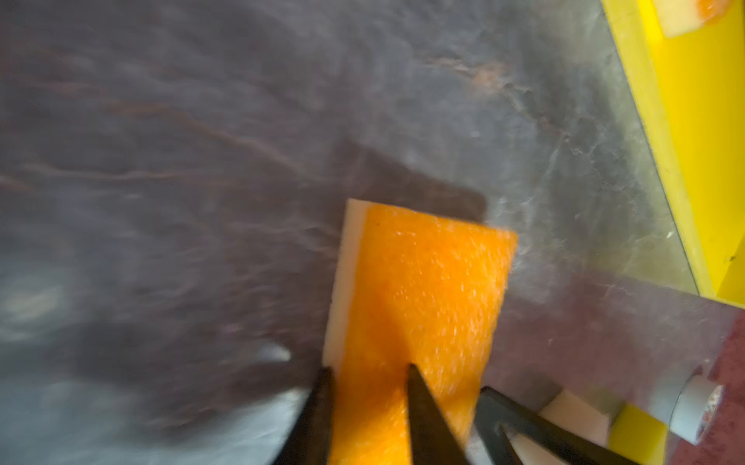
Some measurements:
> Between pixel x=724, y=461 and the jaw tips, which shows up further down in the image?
pixel x=724, y=461
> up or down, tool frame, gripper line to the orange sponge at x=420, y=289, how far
up by 1.2 inches
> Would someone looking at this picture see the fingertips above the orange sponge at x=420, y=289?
no
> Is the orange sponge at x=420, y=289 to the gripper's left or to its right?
right
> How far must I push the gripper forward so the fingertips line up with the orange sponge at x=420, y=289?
roughly 0.4 inches
